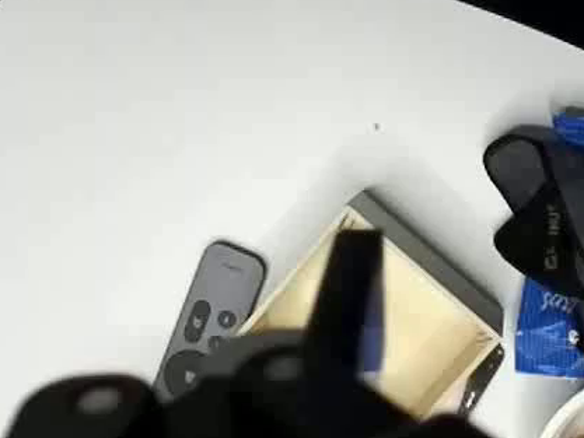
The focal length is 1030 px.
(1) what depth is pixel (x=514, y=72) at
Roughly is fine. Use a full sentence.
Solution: Measured from the camera, pixel (x=514, y=72) is 0.67 metres away.
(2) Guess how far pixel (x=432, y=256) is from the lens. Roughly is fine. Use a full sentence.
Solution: The camera's distance to pixel (x=432, y=256) comes out to 0.70 metres.
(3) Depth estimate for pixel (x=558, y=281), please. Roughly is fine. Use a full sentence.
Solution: From where the picture was taken, pixel (x=558, y=281) is about 0.66 metres away.
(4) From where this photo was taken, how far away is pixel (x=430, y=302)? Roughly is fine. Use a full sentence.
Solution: Pixel (x=430, y=302) lies at roughly 0.71 metres from the camera.
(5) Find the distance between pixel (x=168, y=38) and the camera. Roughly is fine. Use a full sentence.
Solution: The picture puts pixel (x=168, y=38) at a depth of 0.73 metres.
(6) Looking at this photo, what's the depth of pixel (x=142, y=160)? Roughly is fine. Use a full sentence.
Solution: The camera is separated from pixel (x=142, y=160) by 0.75 metres.
